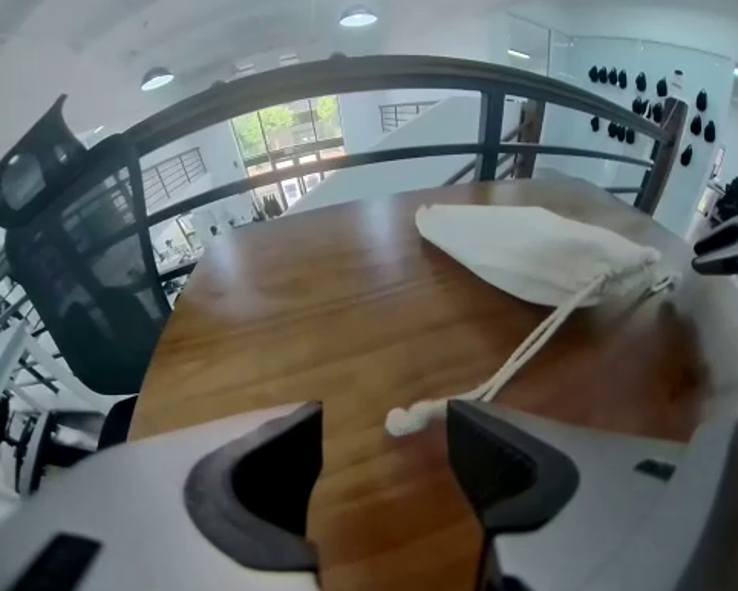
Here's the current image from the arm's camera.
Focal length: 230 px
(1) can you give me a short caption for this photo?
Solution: a gripper reaches toward a white drawstring pouch on a wooden table beside a dark railing.
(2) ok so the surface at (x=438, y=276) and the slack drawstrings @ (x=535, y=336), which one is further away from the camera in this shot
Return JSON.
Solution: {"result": "surface at (x=438, y=276)"}
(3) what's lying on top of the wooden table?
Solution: a white cloth pouch with cords
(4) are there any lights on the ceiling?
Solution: yes, there are
